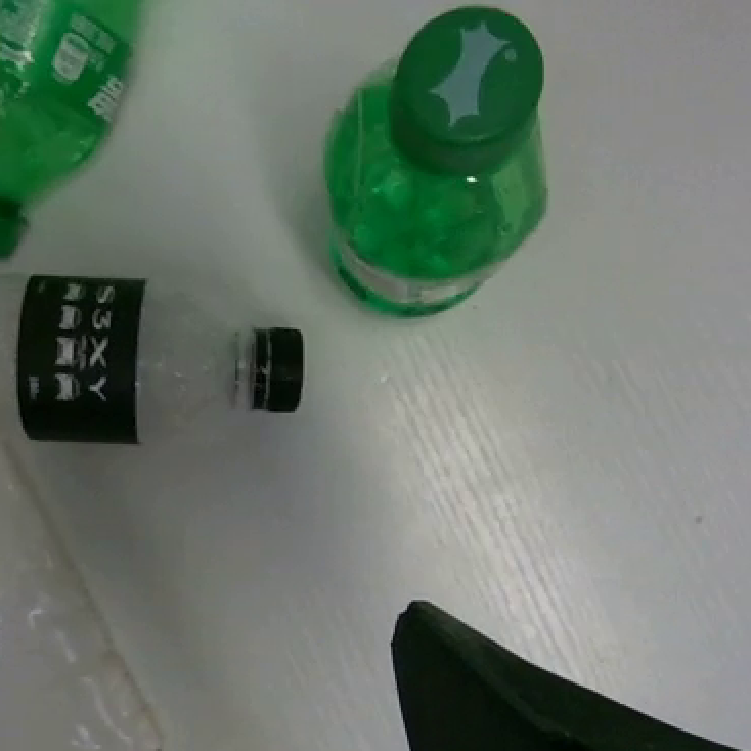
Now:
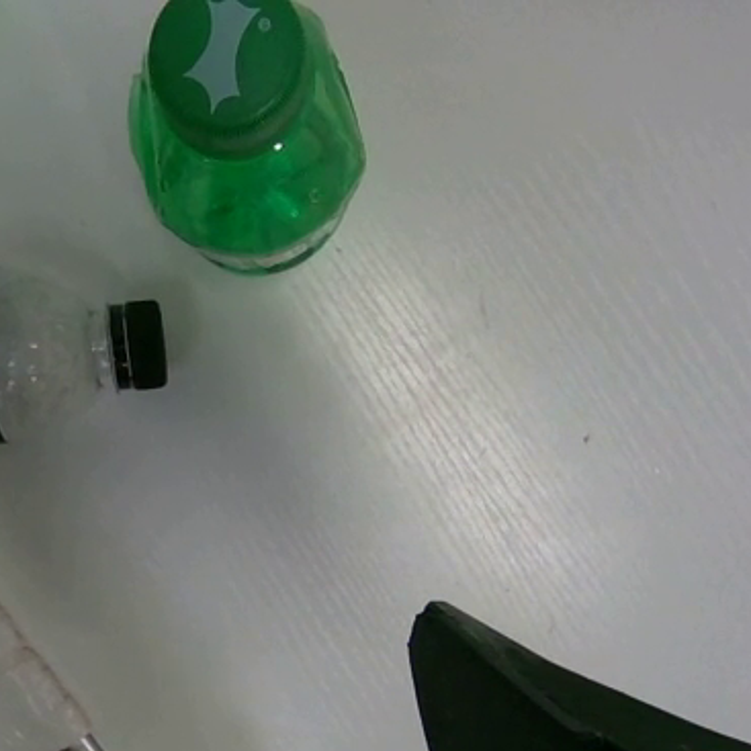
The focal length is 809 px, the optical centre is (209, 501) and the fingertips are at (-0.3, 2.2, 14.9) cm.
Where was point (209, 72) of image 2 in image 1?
[453, 91]
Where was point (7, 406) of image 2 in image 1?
[146, 407]
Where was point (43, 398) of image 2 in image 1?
[183, 404]
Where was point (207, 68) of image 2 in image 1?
[452, 87]
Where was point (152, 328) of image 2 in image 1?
[294, 355]
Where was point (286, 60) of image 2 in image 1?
[523, 92]
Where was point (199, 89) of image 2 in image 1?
[441, 104]
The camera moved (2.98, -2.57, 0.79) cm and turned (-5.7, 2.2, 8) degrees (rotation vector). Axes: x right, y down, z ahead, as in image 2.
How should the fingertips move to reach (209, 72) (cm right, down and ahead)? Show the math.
In image 1: (453, 91)
Lens distortion: small
Without the rotation = (453, 91) rotated by (5.7, -2.2, -8) degrees = (365, -41)
Disparity in x = 365 - 209 = 156 px
Pixels from centre = 365 - 209 = 156 px
Depth = (focal length * move right - pixels from centre * move ahead) / disparity = (809 * 2.98 - 156 * 0.79) / 156 = (2410.82 - 123.24) / 156 = 2287.58 / 156 = 14.7 cm
Right of the camera = (x - centre x) * depth / focal length = (209 - 209) * 14.7 / 809 = 0.0 cm
Down from the camera = (y - centre y) * depth / focal length = (72 - 501) * 14.7 / 809 = -7.8 cm
Offset = (right, down, depth) - fingertips = (0.0, -7.8, 14.7) - (-0.3, 2.2, 14.9) = (0.3, -10.0, -0.2) cm
Between the fingers? no
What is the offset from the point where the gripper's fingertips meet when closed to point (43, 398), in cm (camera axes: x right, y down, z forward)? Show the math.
In image 1: (183, 404)
Lens distortion: small
Without the rotation = (183, 404) rotated by (5.7, -2.2, -8) degrees = (132, 328)
Disparity in x = 132 - 43 = 89 px
Pixels from centre = 132 - 209 = -77 px
Depth = (focal length * move right - pixels from centre * move ahead) / disparity = (809 * 2.98 - (-77) * 0.79) / 89 = (2410.82 - (-60.83)) / 89 = 2471.65 / 89 = 27.8 cm
Right of the camera = (x - centre x) * depth / focal length = (43 - 209) * 27.8 / 809 = -5.7 cm
Down from the camera = (y - centre y) * depth / focal length = (398 - 501) * 27.8 / 809 = -3.5 cm
Offset = (right, down, depth) - fingertips = (-5.7, -3.5, 27.8) - (-0.3, 2.2, 14.9) = (-5.4, -5.7, 12.9) cm
Between the fingers? no
